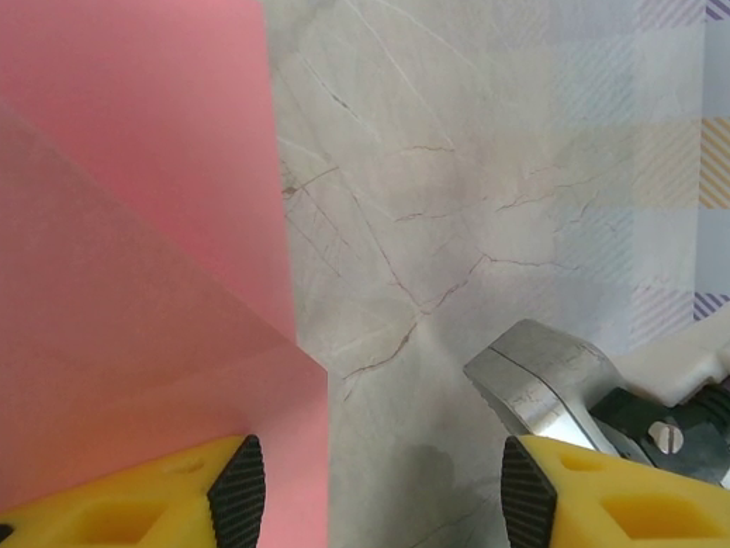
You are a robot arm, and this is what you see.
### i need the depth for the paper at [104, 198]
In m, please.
Roughly 0.079 m.

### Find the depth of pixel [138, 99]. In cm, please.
Maybe 8.2 cm.

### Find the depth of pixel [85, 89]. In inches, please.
Looks like 3.0 in.

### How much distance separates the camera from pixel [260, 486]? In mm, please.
It's about 95 mm away.

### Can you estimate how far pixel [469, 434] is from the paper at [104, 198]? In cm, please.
~13.4 cm

